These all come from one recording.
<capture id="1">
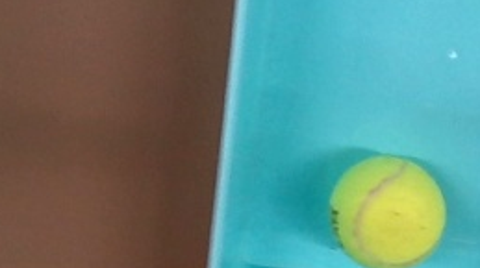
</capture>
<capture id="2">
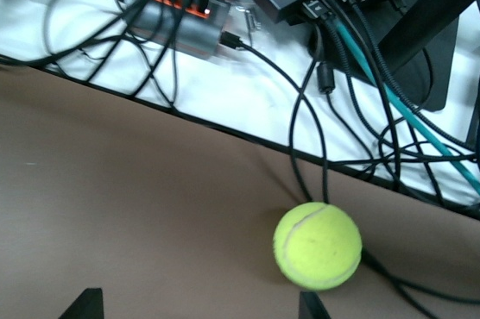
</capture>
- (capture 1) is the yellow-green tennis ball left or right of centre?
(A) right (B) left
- A
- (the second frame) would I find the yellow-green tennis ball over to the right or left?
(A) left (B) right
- B
